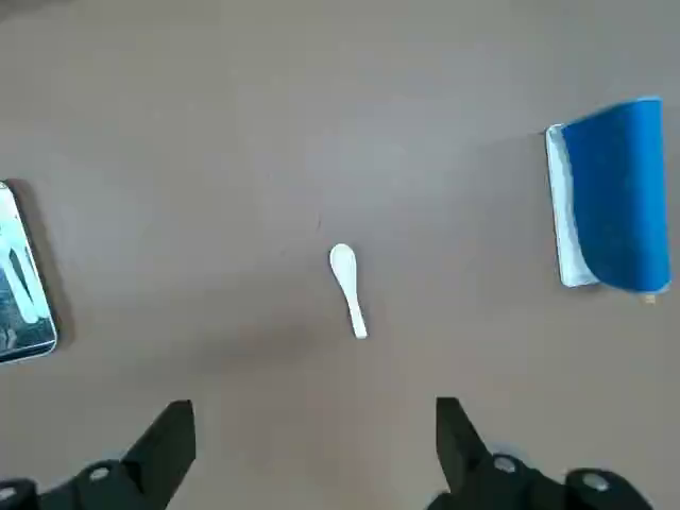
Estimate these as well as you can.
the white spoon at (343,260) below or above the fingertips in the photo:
Above.
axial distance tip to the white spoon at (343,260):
44.9 cm.
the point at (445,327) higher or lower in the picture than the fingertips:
Higher.
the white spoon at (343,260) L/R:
Right.
